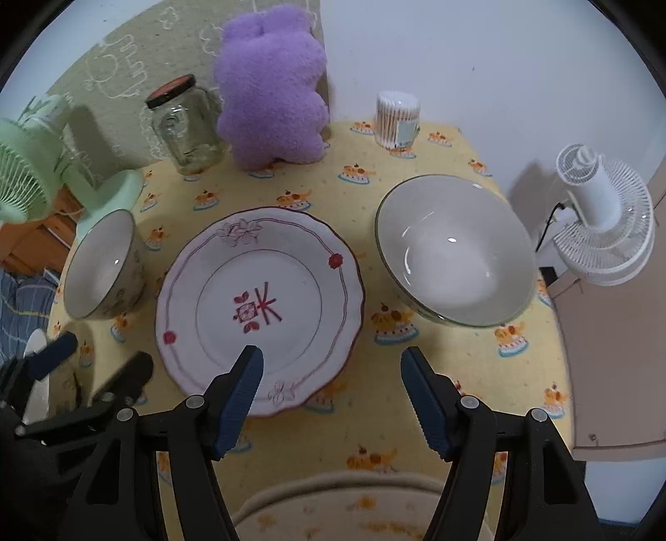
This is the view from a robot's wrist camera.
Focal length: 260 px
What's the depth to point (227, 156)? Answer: Depth: 32.2 cm.
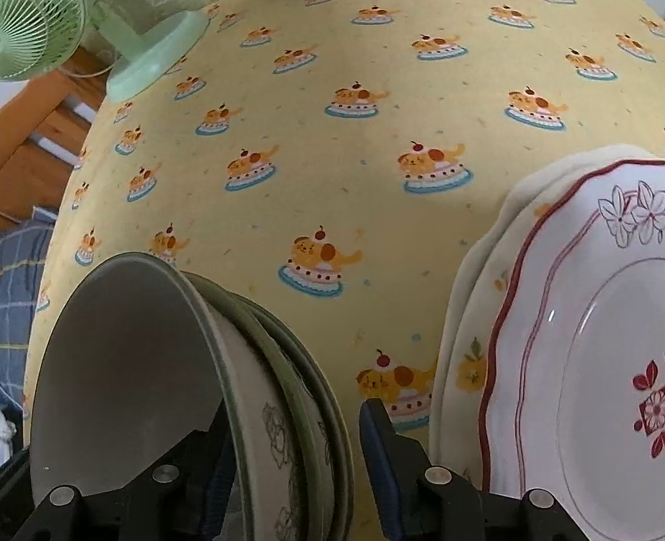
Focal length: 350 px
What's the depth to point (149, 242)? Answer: Depth: 23.4 cm.
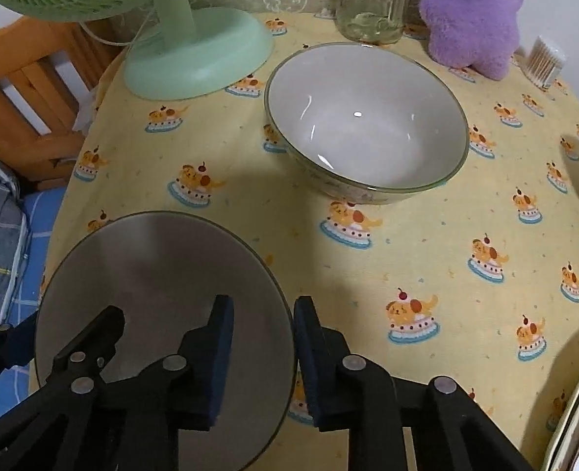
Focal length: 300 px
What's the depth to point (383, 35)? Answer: Depth: 27.6 cm.
